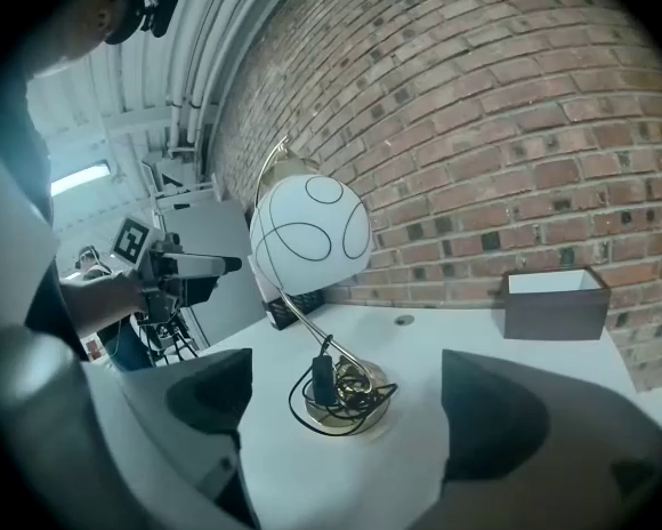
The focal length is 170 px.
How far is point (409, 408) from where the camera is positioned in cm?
20.0

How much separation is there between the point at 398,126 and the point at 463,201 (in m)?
0.25

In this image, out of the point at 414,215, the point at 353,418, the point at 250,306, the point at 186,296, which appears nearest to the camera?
the point at 353,418

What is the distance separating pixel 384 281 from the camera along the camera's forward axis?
545mm

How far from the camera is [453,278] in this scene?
0.38 meters

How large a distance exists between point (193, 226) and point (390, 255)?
1.06 meters

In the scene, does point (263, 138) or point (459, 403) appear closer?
point (459, 403)

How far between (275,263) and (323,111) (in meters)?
0.63

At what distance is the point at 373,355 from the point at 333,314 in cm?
31.7

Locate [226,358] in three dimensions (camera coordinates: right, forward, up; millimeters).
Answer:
(-46, 65, -40)

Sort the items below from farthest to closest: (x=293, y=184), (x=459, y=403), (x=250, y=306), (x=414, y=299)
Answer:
1. (x=250, y=306)
2. (x=414, y=299)
3. (x=293, y=184)
4. (x=459, y=403)

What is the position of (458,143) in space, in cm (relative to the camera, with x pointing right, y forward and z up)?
(27.3, 27.7, 27.1)

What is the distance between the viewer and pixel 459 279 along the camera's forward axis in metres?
0.37

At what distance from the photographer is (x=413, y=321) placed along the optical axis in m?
0.42

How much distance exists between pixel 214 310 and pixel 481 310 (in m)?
1.19

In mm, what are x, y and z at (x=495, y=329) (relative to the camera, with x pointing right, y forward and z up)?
(341, 255, -134)

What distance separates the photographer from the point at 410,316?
1.474 ft

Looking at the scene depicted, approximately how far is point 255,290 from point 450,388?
3.724 ft

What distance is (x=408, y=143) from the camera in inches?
13.97

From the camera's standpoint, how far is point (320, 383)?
18.2 cm

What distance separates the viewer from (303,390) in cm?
28.4

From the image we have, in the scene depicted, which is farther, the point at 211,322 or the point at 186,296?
the point at 211,322

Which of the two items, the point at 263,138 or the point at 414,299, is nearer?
the point at 414,299
